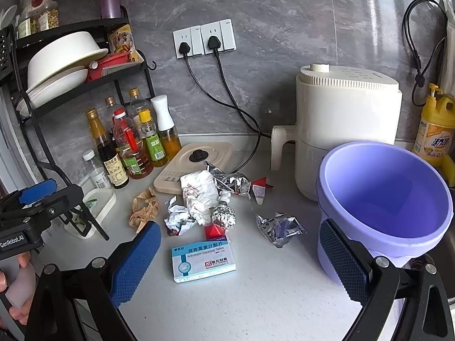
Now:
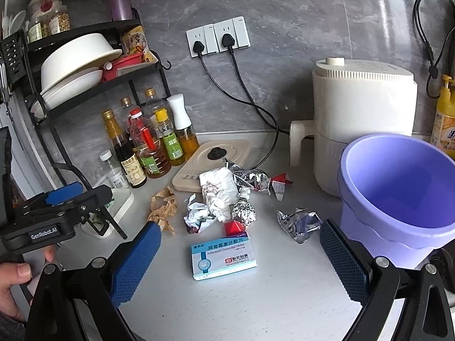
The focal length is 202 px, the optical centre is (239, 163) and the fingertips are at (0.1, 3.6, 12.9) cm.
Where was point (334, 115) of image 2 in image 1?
[316, 121]
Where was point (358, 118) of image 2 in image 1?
[339, 125]
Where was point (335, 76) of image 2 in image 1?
[318, 84]
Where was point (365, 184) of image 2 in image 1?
[343, 192]
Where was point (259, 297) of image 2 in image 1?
[239, 300]
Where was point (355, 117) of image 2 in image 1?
[337, 125]
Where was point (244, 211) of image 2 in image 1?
[224, 215]
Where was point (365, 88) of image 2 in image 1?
[348, 96]
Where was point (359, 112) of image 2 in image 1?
[341, 120]
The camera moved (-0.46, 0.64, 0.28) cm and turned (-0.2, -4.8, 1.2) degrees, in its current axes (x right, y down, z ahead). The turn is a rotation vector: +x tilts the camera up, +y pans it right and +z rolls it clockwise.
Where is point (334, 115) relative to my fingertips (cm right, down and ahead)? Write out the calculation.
Match in image 1: (316, 121)
Lens distortion: too large to triangulate
Depth ≈ 29.2 cm
Right of the camera ≈ 15.4 cm
Down from the camera ≈ -7.7 cm
Offset = (right, down, depth) − fingertips = (15.4, -7.7, 29.2) − (0.1, 3.6, 12.9) = (15.3, -11.3, 16.3) cm
If I closed now, would that point be between the fingertips? no
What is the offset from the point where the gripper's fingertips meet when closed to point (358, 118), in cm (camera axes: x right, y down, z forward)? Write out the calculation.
Match in image 1: (339, 125)
Lens distortion: too large to triangulate
Depth ≈ 27.0 cm
Right of the camera ≈ 18.5 cm
Down from the camera ≈ -7.0 cm
Offset = (right, down, depth) − fingertips = (18.5, -7.0, 27.0) − (0.1, 3.6, 12.9) = (18.4, -10.6, 14.1) cm
If I closed now, would that point be between the fingertips? no
